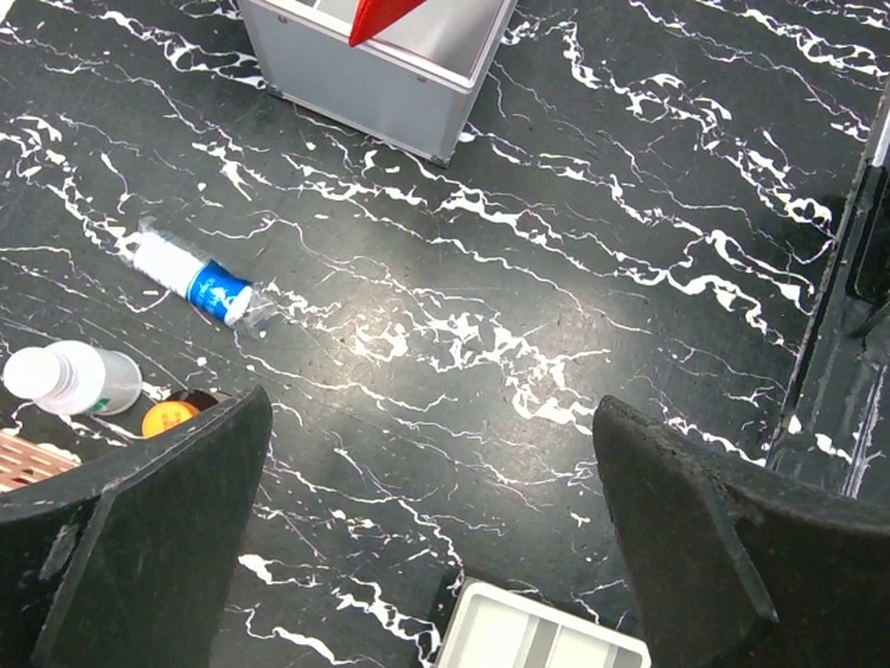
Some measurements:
side offset the blue label seen at (214, 288) (millimetres; positive means right) = -156
the orange cap seen at (177, 409) left-right offset (millimetres; positive means right) = -145
the white round container seen at (70, 376) left or right of hand = left
tool tip to the blue label seen at (214, 288) along axis (millimetres) = 192
